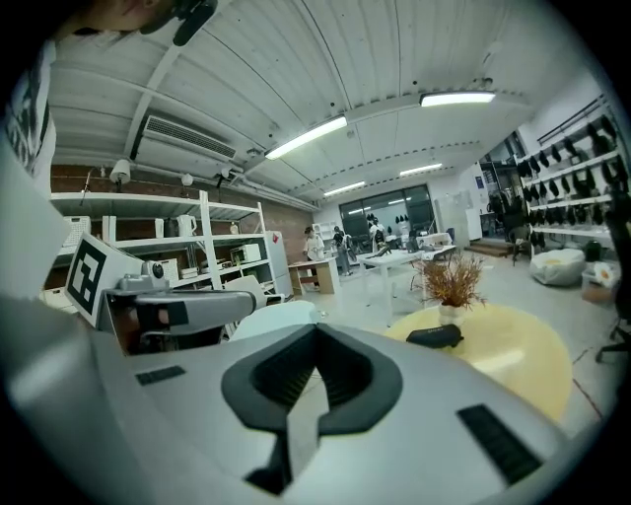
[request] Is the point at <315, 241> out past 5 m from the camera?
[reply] No.
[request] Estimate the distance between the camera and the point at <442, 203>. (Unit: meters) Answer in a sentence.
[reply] The distance between the lens and the point at <442, 203> is 3.69 m.
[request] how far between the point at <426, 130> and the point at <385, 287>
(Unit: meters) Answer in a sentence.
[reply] The point at <426, 130> and the point at <385, 287> are 3.08 m apart.
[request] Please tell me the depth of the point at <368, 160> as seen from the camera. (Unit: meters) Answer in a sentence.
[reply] From the viewpoint of this photo, the point at <368, 160> is 3.15 m away.
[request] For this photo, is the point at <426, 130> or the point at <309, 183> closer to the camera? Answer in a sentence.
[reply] In the comparison between the point at <426, 130> and the point at <309, 183>, the closer to the camera is the point at <426, 130>.
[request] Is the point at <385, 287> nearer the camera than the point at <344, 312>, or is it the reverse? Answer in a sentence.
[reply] From the camera's viewpoint, the closer of the point at <385, 287> and the point at <344, 312> is the point at <385, 287>.
